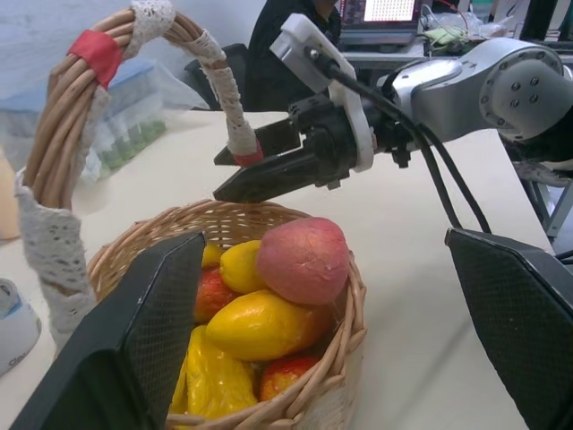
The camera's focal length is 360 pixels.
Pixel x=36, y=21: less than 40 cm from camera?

No.

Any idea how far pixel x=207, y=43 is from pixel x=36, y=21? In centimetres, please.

Approximately 79.4 cm.

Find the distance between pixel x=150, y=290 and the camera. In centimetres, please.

Approximately 6.6 cm.

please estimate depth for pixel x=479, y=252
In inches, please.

Approximately 3.4 in.

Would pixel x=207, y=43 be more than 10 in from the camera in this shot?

No.

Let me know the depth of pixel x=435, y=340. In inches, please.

Approximately 11.7 in.

